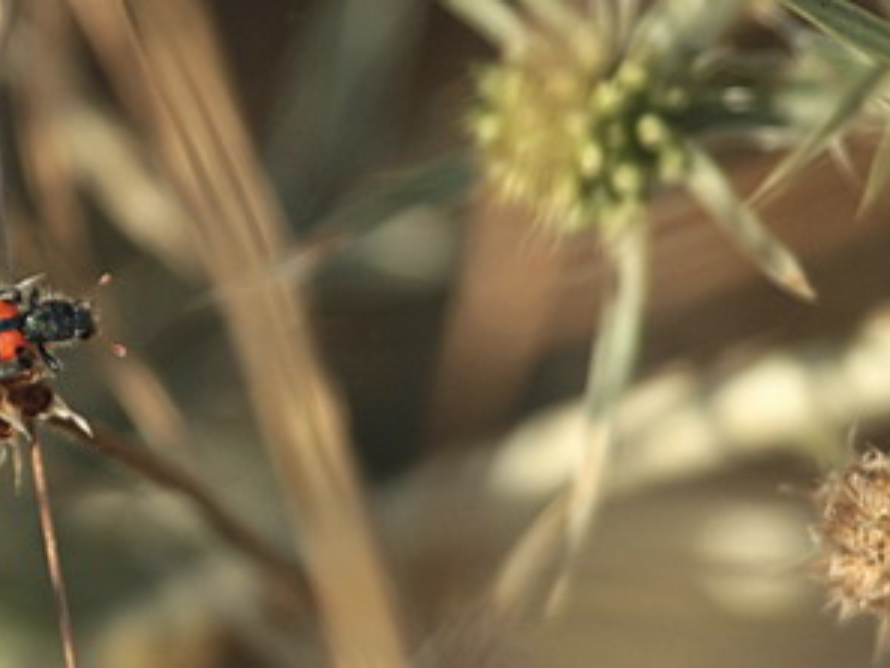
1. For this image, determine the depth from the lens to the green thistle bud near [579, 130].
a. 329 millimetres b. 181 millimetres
b. 181 millimetres
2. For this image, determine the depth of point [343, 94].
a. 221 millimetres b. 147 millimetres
a. 221 millimetres
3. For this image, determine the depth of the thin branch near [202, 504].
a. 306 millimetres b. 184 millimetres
b. 184 millimetres
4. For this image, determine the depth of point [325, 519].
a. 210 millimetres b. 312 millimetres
a. 210 millimetres
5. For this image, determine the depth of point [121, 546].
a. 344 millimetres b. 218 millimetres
b. 218 millimetres
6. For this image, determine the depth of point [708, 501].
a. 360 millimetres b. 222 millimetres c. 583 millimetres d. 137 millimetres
b. 222 millimetres
